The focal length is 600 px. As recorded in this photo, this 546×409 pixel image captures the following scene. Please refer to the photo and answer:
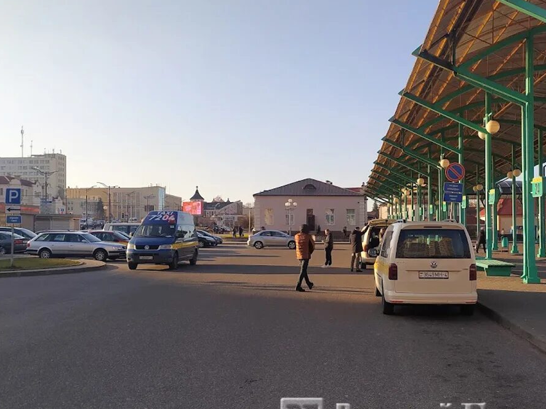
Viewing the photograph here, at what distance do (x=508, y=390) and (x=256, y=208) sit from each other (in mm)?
66819

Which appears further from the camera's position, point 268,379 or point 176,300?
point 176,300

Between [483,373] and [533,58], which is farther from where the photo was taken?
[533,58]

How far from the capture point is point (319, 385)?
6.26m

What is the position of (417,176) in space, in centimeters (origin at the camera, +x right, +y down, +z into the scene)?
(1197, -234, 4911)

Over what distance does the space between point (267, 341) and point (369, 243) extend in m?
13.8

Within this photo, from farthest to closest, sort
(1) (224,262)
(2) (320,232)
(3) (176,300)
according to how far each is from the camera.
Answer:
(2) (320,232) > (1) (224,262) > (3) (176,300)

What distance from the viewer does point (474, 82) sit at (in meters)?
17.4

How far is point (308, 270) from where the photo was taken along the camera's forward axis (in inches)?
893

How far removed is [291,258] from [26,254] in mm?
13687

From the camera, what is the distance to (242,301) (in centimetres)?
1331

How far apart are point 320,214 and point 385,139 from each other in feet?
128

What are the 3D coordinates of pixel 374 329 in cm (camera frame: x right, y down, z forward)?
(166, 205, 979)

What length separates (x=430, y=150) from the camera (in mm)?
37340

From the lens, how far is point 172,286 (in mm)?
16953

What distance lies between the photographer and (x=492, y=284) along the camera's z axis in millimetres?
16069

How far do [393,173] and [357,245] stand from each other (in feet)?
84.4

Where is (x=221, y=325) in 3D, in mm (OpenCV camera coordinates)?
(-847, 1998, 10150)

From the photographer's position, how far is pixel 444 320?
11.0 metres

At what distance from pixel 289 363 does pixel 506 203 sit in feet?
253

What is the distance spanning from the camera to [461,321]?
10.8 meters

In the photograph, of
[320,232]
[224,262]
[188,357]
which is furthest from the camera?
[320,232]

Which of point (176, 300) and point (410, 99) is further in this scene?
point (410, 99)
